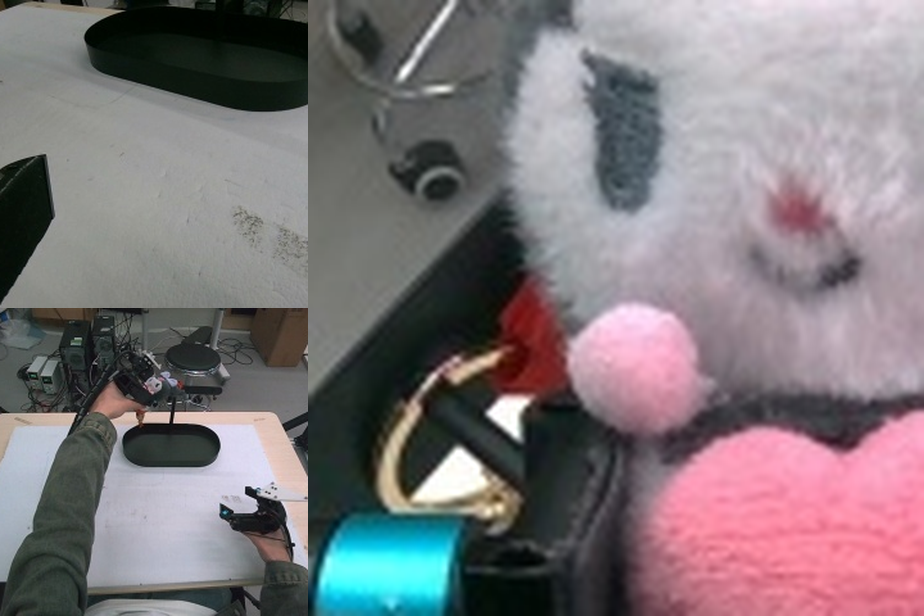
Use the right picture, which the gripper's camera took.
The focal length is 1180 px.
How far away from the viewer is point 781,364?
74 mm

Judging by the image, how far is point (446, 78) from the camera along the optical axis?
125.7 cm

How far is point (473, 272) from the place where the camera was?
0.15m

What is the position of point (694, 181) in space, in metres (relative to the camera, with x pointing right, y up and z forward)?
(0.005, 0.007, 0.071)

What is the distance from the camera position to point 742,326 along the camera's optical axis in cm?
7.3

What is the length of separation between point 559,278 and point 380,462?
7.8 cm

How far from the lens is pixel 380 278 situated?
122.2cm

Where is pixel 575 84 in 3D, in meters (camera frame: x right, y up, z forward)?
(-0.002, 0.014, 0.077)

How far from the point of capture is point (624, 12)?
74mm

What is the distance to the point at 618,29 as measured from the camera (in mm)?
74

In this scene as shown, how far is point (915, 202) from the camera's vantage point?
6.6 centimetres

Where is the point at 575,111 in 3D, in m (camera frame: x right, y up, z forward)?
(-0.002, 0.012, 0.077)

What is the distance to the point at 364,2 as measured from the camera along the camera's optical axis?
135.4 centimetres
